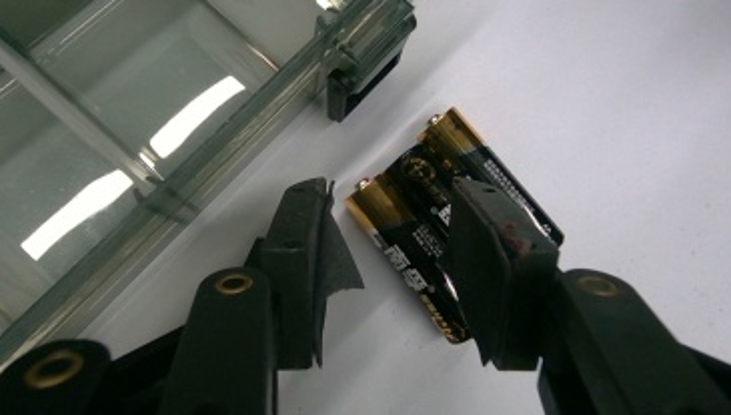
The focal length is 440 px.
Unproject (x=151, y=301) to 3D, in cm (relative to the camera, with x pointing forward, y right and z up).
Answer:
(11.1, -5.6, -2.4)

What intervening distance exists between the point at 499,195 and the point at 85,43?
116 millimetres

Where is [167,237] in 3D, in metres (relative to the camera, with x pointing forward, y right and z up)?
(0.104, -0.048, -0.007)

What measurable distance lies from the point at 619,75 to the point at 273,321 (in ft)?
0.477

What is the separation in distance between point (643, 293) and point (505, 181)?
0.062 m

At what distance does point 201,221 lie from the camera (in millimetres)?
116

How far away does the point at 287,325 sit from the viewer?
72mm

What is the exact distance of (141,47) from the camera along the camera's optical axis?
0.389ft

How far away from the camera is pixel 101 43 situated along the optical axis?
116 mm

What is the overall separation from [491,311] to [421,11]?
10.2 centimetres

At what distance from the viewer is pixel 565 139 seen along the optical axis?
14.2 centimetres

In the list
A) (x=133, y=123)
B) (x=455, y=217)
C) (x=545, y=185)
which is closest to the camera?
(x=455, y=217)

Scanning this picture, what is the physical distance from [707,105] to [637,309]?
130mm

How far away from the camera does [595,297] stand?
67mm

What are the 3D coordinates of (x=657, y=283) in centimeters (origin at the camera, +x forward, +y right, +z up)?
(14.1, 9.2, -2.4)

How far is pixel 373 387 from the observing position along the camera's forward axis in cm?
11.9

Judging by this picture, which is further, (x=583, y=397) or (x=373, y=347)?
(x=373, y=347)

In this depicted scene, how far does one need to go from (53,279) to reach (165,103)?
5.4 centimetres

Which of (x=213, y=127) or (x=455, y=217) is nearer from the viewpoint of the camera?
(x=455, y=217)

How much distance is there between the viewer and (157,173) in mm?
115

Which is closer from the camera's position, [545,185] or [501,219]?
[501,219]

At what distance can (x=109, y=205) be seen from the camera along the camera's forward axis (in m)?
0.111

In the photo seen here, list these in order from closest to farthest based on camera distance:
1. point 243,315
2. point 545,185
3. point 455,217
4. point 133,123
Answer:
point 243,315 < point 455,217 < point 133,123 < point 545,185
